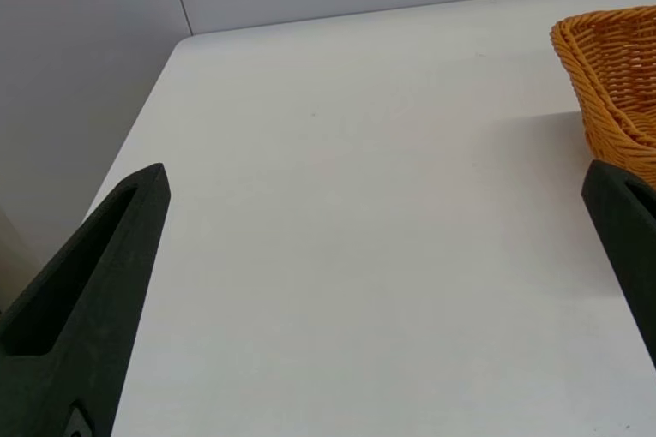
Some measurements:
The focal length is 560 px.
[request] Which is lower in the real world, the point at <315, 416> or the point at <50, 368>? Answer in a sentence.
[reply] It's the point at <315, 416>.
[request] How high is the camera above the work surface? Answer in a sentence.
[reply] The camera is at 29.1 centimetres.
